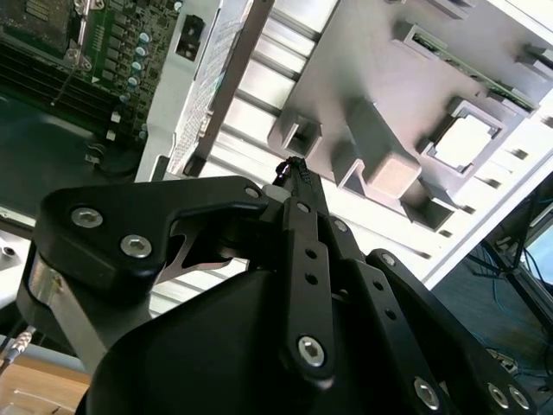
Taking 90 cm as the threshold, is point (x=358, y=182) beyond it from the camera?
no
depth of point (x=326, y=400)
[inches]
around 2.5 in
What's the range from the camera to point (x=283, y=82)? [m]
around 0.336 m
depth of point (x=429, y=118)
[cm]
around 34.3 cm
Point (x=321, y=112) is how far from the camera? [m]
around 0.346 m
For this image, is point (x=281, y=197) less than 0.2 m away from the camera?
yes
